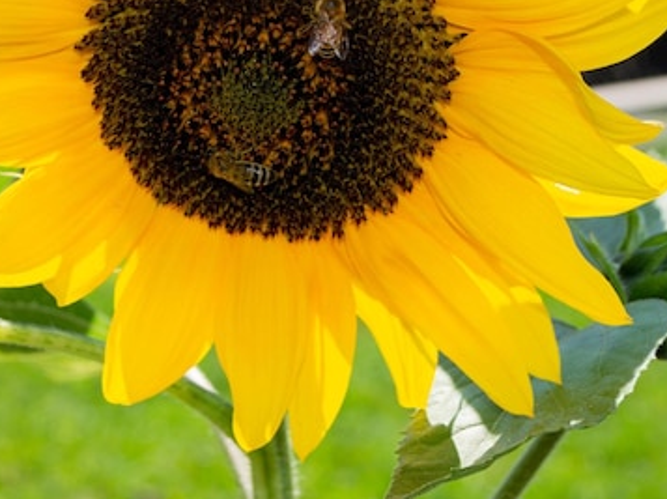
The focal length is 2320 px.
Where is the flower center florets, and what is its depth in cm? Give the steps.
Location: (269, 71)
Edges: (90, 15), (441, 124)
Span in the image = sqrt((441 - 90)^2 + (124 - 15)^2) = 368 px
Actual span ≈ 8.8 cm
Depth = focal length * actual span / span in the image = 2320 * 8.8 / 368 = 55.5 cm
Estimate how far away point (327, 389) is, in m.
0.531
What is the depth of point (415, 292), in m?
0.530
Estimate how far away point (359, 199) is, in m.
0.549
